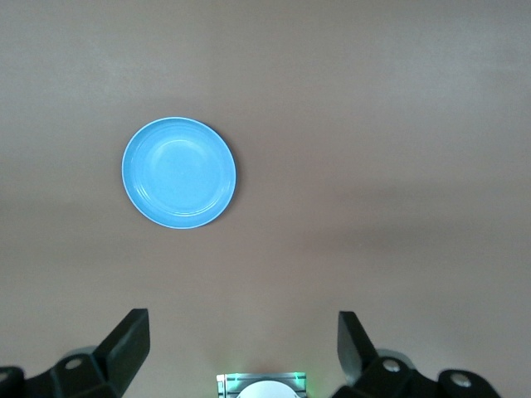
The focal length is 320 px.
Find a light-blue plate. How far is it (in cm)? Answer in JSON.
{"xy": [177, 163], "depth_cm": 57.5}
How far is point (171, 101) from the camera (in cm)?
55.4
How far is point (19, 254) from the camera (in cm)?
61.5
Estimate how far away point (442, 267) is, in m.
0.64
